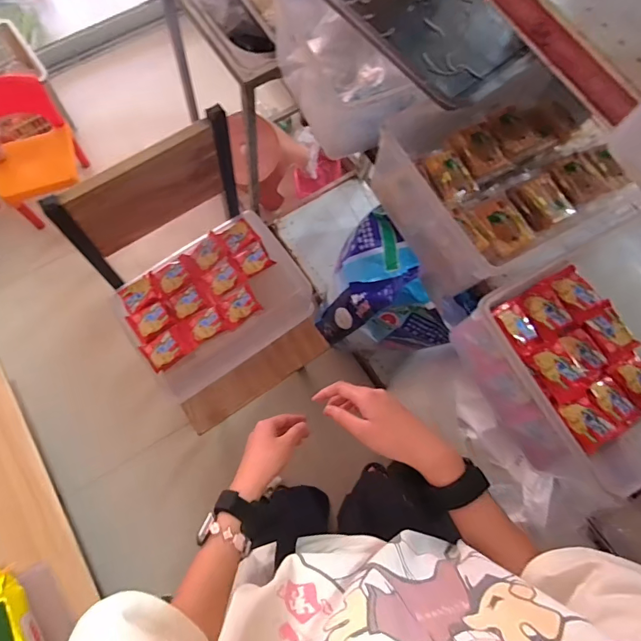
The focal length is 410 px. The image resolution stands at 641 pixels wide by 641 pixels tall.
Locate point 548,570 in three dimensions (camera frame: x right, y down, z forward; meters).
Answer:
(0.192, 0.215, 0.375)

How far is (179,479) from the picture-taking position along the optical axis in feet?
4.508

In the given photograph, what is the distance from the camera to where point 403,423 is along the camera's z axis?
1.502 feet

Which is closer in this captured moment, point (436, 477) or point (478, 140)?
point (436, 477)

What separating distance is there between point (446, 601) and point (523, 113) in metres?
0.856

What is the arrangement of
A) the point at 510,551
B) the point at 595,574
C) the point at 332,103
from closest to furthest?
the point at 595,574
the point at 510,551
the point at 332,103

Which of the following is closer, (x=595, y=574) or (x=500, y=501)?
(x=595, y=574)

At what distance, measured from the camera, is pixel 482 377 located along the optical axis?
695 mm

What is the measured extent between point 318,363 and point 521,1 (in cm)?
103.9

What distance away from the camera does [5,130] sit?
4.483 ft

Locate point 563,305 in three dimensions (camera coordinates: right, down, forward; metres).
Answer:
(0.393, -0.023, 0.733)

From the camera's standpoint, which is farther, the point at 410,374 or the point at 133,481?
the point at 133,481

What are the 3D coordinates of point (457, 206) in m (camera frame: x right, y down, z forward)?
(0.212, -0.180, 0.692)

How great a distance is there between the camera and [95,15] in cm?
189.5

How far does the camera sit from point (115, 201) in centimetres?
74.9

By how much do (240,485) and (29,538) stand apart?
2.921 feet

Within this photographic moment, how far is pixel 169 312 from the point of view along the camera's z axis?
0.861 meters

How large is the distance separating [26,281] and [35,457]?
69.7 cm

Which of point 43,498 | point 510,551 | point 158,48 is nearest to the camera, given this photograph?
point 510,551

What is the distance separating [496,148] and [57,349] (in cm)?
145.8

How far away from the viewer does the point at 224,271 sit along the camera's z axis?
0.907 metres

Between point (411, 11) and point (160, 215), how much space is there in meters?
0.576

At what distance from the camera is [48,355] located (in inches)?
54.15
